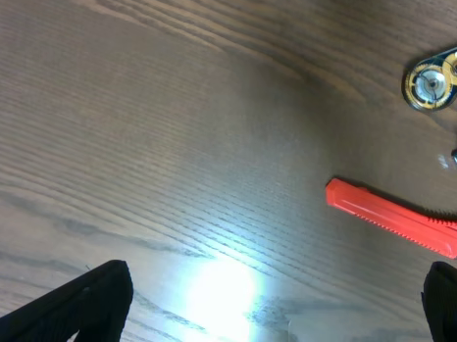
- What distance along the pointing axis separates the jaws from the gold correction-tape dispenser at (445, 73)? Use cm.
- Approx. 21.8 cm
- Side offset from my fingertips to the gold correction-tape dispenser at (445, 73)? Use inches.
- 6.0 in right
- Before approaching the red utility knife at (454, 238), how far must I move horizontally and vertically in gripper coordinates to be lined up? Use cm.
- 16.0 cm right, then 10.9 cm down
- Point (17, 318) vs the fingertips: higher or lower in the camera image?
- Lower
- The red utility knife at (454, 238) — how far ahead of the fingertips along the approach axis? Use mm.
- Approx. 154 mm
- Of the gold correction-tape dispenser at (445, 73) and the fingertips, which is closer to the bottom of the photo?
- The fingertips
